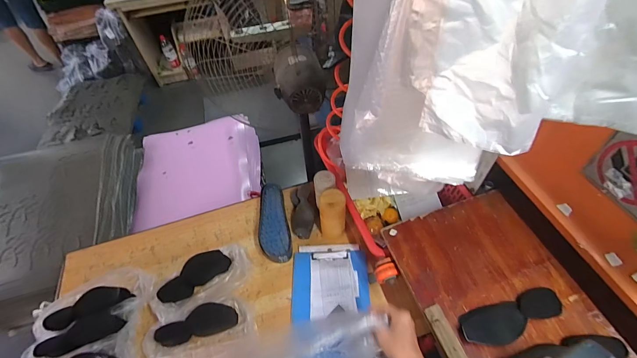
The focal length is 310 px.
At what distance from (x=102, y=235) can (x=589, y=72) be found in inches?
68.22

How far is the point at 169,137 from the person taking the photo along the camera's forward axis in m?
1.908

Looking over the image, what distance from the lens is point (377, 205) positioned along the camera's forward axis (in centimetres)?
100.5

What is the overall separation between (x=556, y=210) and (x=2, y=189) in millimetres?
2311

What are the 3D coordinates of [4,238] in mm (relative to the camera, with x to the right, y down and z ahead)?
(-1440, 270, 1410)

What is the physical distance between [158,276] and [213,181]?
805mm

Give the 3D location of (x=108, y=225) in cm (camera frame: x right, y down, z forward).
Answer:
(-99.5, 22.1, 145.7)

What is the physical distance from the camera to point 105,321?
2.831 feet

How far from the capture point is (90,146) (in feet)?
5.749

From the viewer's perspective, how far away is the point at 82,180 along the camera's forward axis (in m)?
1.554

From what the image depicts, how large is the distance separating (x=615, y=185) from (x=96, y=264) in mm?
1375

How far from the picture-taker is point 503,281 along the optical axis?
2.290 feet

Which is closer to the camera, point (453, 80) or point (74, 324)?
point (453, 80)

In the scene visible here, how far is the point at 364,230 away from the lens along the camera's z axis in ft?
2.843

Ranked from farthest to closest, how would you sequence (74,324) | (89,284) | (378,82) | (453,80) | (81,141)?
1. (81,141)
2. (89,284)
3. (74,324)
4. (378,82)
5. (453,80)

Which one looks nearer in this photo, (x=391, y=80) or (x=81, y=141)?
(x=391, y=80)

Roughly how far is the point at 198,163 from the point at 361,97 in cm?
155.0

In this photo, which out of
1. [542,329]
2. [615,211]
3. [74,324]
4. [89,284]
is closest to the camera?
[615,211]

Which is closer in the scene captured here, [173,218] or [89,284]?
[89,284]

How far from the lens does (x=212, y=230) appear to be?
107.8 cm

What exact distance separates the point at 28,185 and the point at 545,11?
6.924ft

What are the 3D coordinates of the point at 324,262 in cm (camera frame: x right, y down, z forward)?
(1.8, 26.0, 96.0)

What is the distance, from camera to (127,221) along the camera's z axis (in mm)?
1619
